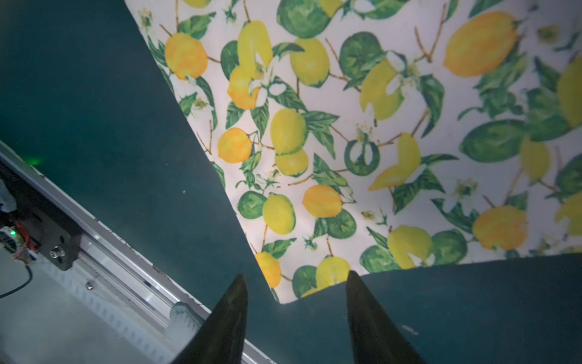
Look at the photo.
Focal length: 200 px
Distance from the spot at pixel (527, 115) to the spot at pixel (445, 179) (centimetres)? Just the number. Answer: 4.1
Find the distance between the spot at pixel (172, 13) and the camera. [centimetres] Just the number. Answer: 12.1
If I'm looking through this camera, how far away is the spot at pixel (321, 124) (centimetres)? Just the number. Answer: 11.8
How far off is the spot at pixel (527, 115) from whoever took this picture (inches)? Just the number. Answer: 3.7
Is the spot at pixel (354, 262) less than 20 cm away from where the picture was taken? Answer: Yep
